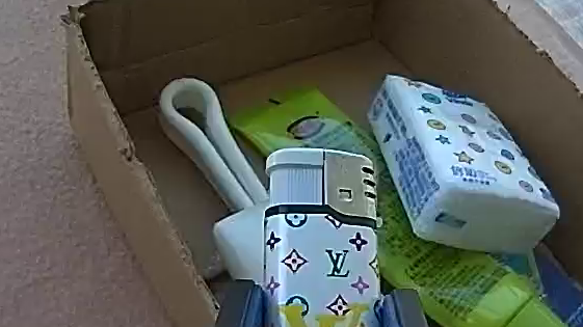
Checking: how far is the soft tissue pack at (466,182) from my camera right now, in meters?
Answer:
around 0.209 m
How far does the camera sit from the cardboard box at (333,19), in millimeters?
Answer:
around 295 mm
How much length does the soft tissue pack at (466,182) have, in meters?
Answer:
around 0.085 m
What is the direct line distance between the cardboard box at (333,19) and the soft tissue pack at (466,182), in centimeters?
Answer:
around 11.9 cm
